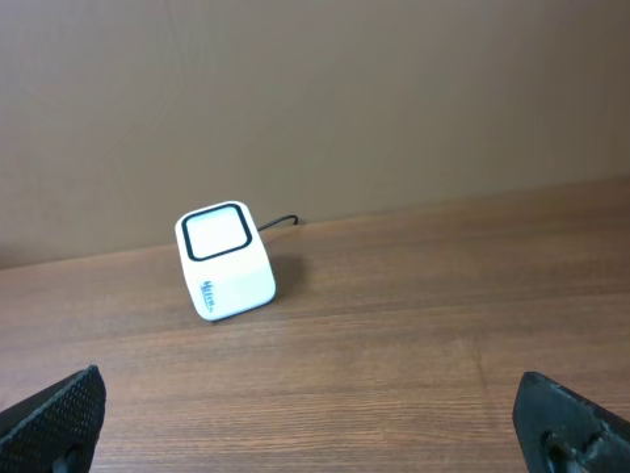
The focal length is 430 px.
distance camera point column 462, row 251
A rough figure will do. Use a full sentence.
Along the camera's viewing axis, point column 462, row 251 is 49 centimeters out.
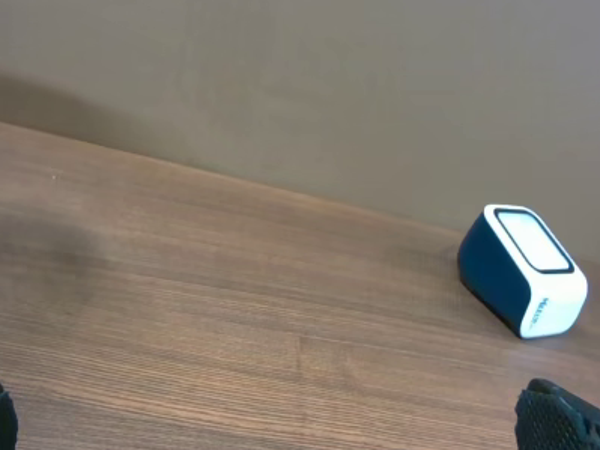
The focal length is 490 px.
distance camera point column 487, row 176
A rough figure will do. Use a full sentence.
Along the camera's viewing axis, point column 487, row 176 is 65 centimeters out.
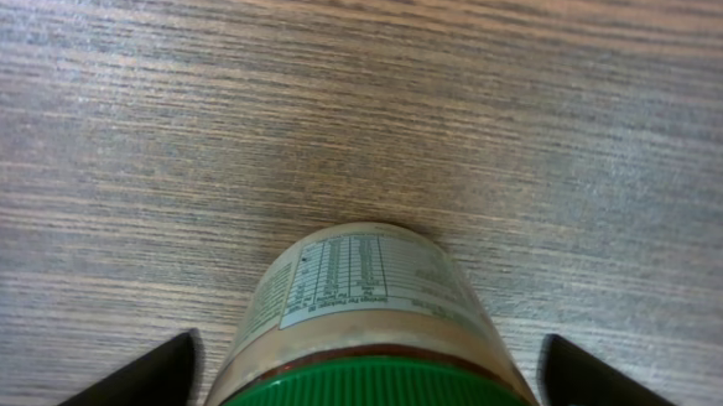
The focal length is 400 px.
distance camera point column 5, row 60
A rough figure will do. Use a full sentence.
Along the camera's viewing axis, point column 5, row 60 is 10 centimeters out.
